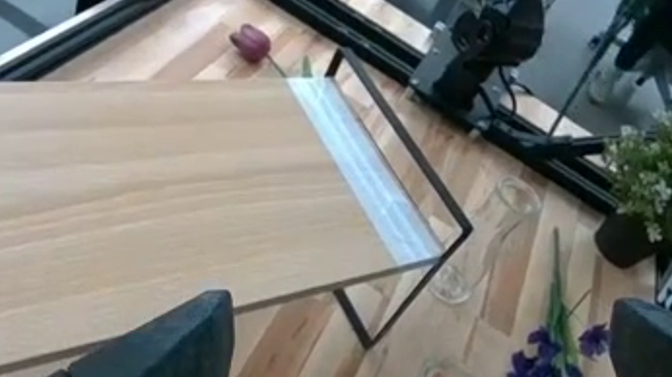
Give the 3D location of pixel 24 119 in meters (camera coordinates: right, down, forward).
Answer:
(-0.193, -0.043, 0.405)

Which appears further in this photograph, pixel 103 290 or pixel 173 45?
pixel 173 45

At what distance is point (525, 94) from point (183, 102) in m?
0.640

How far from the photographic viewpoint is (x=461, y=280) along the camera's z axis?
0.665 meters

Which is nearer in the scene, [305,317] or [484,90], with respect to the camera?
[305,317]

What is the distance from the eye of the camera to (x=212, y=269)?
38.6cm

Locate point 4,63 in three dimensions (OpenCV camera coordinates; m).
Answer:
(-0.305, -0.115, 0.604)

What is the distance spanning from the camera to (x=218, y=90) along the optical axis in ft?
1.620

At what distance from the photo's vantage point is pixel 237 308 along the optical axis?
0.378 meters

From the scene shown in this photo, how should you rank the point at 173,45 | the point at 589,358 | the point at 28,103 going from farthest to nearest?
the point at 173,45
the point at 589,358
the point at 28,103

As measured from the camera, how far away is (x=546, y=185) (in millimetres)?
855

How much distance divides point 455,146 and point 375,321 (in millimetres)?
323

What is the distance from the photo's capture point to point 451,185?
76.9cm

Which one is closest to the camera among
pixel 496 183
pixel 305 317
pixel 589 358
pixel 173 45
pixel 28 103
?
pixel 28 103

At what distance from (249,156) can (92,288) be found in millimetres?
154

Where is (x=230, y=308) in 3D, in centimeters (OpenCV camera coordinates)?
(-1.8, 2.1, 11.0)

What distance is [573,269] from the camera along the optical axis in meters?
0.758

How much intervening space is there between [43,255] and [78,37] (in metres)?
0.383

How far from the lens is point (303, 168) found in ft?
1.557

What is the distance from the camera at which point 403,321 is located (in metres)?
0.600

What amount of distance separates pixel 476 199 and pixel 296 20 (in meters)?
0.349

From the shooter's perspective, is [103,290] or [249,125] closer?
[103,290]

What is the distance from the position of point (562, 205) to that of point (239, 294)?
1.928ft
